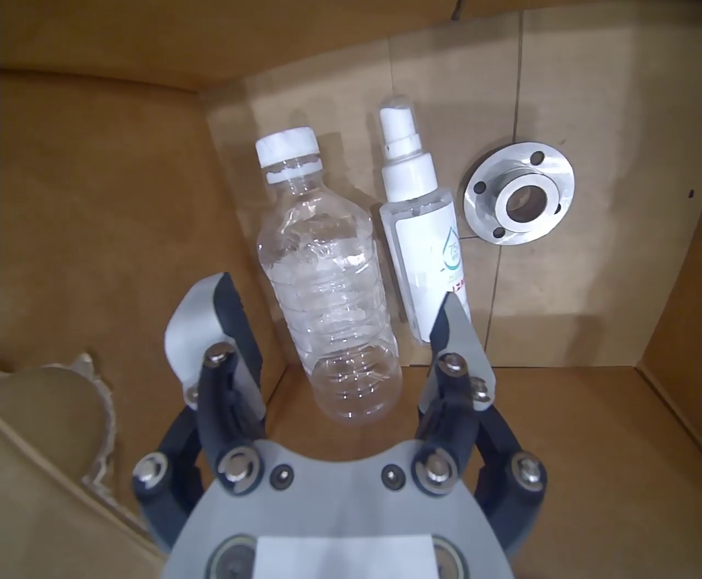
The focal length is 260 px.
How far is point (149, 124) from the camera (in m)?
0.132
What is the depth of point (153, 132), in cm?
13.5
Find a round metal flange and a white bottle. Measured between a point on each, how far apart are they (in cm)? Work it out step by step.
Round metal flange: at (517, 193), depth ≈ 14.1 cm
White bottle: at (418, 217), depth ≈ 13.5 cm
Offset in the image plane ≈ 6.0 cm
Depth offset = 14.1 − 13.5 = 0.6 cm
Distance = √(offset in the image plane² + depth offset²) = √(6.0² + 0.6²) = 6.0 cm
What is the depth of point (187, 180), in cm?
15.4
